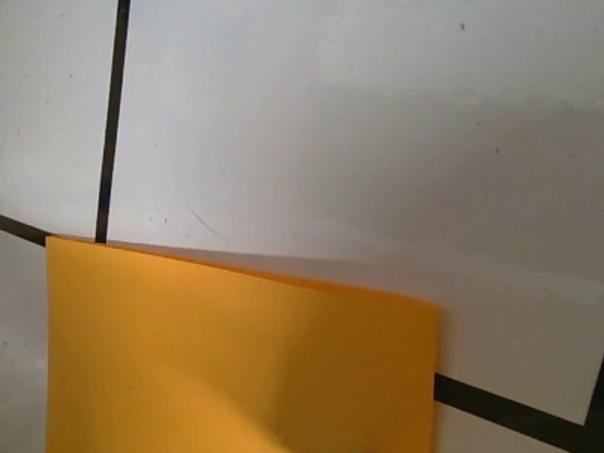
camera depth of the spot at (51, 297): 0.138 metres.
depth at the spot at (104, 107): 0.125 metres.
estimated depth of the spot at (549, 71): 0.077 metres.
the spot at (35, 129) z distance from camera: 0.140 metres.
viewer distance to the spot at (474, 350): 0.082 metres.
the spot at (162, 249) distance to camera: 0.116 metres.
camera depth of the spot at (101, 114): 0.126 metres.
